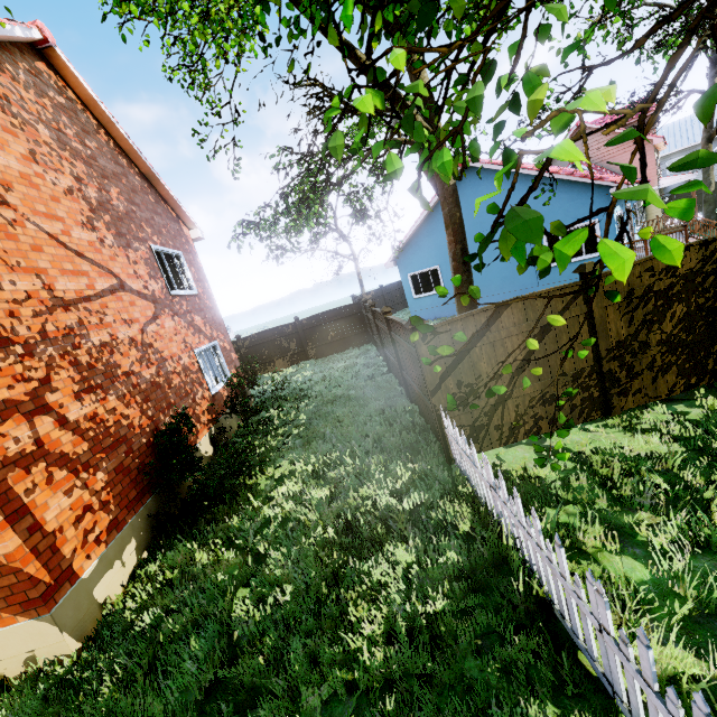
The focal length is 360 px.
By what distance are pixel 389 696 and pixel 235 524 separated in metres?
3.88

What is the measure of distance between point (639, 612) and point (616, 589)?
0.23 m

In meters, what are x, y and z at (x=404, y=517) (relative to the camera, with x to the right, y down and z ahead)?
(0.64, 2.17, 4.90)

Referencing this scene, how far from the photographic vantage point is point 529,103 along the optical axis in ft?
4.75

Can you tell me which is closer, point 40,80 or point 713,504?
point 713,504

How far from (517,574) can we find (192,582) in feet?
13.9

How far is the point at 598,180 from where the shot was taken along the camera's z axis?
13.2 metres

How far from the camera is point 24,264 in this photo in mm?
5383

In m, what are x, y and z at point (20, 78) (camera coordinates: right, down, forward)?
(-6.20, -5.13, 6.58)

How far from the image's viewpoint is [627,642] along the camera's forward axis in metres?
2.14

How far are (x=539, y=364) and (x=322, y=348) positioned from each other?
13738 millimetres

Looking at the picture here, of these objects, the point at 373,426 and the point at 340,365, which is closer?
the point at 373,426

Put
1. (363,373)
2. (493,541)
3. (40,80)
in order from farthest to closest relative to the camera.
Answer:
(363,373) > (40,80) > (493,541)

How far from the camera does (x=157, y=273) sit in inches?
372

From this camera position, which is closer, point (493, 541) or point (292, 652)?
point (292, 652)

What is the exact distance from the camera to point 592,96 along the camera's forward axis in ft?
2.99

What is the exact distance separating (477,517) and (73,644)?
5.19 m

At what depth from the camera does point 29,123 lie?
6.45 metres

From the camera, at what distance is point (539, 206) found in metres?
14.9

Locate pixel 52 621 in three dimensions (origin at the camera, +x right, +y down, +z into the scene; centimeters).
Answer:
(-362, 310, 423)

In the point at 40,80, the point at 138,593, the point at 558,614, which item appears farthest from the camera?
the point at 40,80

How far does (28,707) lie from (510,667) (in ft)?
16.8

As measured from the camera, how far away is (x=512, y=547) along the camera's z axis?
395 cm
